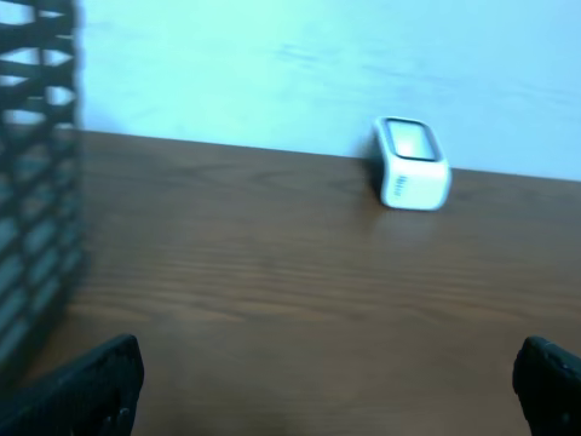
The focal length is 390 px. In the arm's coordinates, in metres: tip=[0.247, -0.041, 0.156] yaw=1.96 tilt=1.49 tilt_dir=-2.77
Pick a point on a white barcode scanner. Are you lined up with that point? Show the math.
White barcode scanner: pixel (410, 167)
Going straight down, the gripper lands: below the picture
Gap right in the picture: about 0.132 m
Gap up in the picture: about 0.400 m
Picture right, in the arm's axes = (cos(yaw), sin(yaw)) = (cos(1.96), sin(1.96)) = (-0.379, 0.925)
Picture up, in the arm's axes = (-sin(yaw), cos(yaw)) = (-0.925, -0.379)
Move = gap right * picture right + gap up * picture up = 0.132 * (-0.379, 0.925) + 0.400 * (-0.925, -0.379) = (-0.420, -0.029) m
Goal = tip + move = (0.247, -0.041) + (-0.420, -0.029) = (-0.173, -0.070) m
Distance to move = sqrt((-0.420)^2 + (-0.029)^2) = 0.421 m
Lined up (within 0.02 m)? 0.421 >= 0.02, so no
